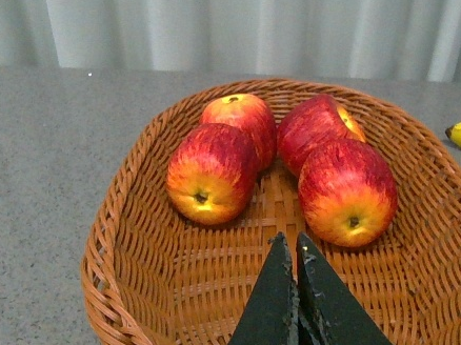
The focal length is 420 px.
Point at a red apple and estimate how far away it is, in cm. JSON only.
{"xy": [246, 113], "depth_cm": 33.7}
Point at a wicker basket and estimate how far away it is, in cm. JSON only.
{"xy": [168, 281], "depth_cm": 26.1}
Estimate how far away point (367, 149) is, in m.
0.284
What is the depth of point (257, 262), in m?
0.282
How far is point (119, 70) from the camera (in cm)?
63.1
